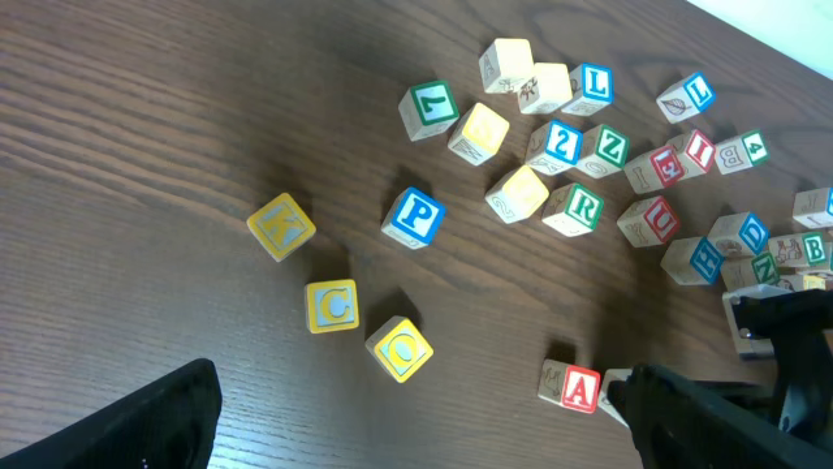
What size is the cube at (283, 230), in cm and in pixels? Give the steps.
Actual size ≈ 3.1 cm
Endpoints: (265, 206), (297, 247)
Apparent size = √((297 − 265)² + (247 − 206)²) = 52 px
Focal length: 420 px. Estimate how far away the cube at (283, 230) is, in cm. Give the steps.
Distance = focal length × actual size ÷ apparent size = 420 × 3.1 ÷ 52 = 25.0 cm
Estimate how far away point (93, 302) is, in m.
0.24
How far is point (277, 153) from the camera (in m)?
0.29
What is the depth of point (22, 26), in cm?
25.3
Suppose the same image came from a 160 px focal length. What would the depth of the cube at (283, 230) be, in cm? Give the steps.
Distance = focal length × actual size ÷ apparent size = 160 × 3.1 ÷ 52 = 9.5 cm
